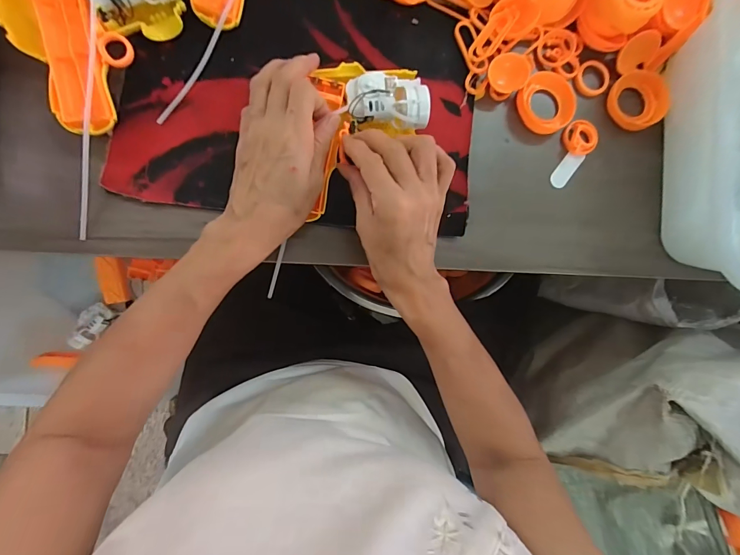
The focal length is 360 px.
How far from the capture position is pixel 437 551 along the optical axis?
194 millimetres

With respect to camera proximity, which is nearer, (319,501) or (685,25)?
(319,501)

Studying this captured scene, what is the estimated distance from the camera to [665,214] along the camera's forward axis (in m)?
0.367

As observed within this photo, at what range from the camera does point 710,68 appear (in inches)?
12.45

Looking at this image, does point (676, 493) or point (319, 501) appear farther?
point (676, 493)

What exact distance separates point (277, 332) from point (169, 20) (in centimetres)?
34.2

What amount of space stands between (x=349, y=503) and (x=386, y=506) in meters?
0.023

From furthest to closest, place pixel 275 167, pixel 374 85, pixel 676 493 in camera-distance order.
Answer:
pixel 676 493 > pixel 374 85 > pixel 275 167

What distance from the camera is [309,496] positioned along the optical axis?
21.2 centimetres

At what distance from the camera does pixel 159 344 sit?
26.2 centimetres

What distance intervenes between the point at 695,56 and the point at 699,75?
21 mm

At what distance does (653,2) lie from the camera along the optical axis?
1.074 ft

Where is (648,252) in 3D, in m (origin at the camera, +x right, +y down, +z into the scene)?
(0.289, -0.026, 0.373)

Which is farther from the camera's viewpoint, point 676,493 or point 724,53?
point 676,493

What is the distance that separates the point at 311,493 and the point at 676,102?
1.552 feet

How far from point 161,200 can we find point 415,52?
0.274 meters

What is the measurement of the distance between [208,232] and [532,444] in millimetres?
323

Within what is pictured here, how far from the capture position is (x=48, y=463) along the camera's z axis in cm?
22.8

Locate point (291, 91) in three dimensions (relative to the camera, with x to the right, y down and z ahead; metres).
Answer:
(-0.058, -0.138, 0.266)

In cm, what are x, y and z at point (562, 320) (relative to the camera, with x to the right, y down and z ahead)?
(32.6, 7.2, 60.8)

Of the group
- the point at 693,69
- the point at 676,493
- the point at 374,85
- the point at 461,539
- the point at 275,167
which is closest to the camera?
the point at 461,539

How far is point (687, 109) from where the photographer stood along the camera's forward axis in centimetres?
34.3

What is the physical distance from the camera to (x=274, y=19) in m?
0.328
